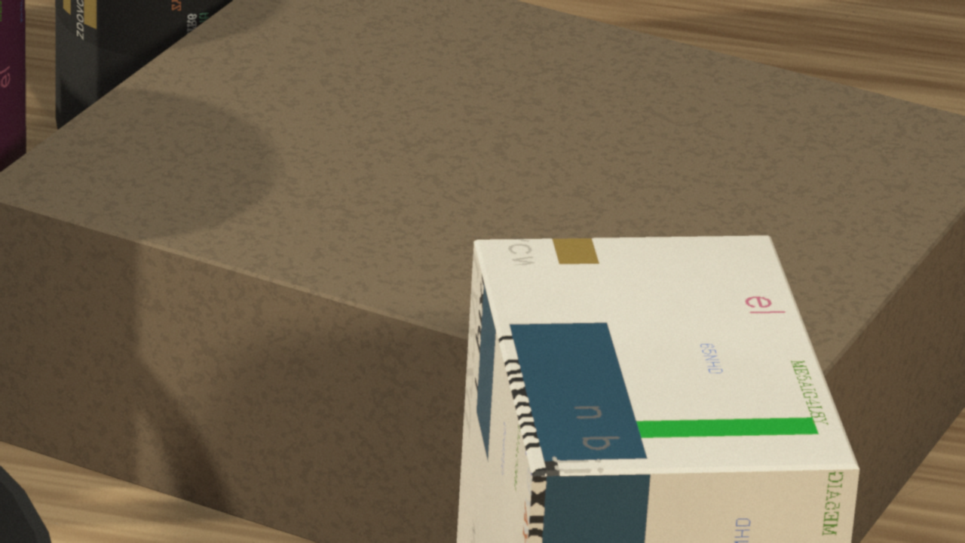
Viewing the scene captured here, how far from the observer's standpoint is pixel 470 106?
3.624 feet

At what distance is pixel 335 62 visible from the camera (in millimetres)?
1125

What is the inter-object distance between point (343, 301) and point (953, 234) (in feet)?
0.57

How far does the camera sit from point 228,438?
1042 mm

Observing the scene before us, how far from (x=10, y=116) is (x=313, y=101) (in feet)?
0.33

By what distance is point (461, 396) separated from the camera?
1001 mm

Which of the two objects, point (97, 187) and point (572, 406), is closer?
point (572, 406)

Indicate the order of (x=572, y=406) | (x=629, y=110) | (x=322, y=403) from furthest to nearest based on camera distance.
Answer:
(x=629, y=110) > (x=322, y=403) > (x=572, y=406)

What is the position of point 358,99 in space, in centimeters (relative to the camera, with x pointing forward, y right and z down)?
(110.5, -3.5, -4.8)

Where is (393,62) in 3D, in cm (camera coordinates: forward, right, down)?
(112.6, -2.5, -6.0)

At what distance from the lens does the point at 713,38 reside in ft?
4.35

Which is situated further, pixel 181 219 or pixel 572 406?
pixel 181 219

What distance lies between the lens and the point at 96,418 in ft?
3.48

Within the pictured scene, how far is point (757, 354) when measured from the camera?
82.4 cm

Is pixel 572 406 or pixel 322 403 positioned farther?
pixel 322 403

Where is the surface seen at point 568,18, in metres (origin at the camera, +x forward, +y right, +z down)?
(1.158, 0.025, -0.075)

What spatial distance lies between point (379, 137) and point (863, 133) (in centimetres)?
13.7

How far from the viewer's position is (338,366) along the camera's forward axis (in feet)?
3.33

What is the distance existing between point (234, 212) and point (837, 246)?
0.528 ft

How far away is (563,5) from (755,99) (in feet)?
0.77

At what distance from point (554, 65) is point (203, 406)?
161 mm

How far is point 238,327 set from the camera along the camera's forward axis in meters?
1.02

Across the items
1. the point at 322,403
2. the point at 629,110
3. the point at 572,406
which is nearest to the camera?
the point at 572,406
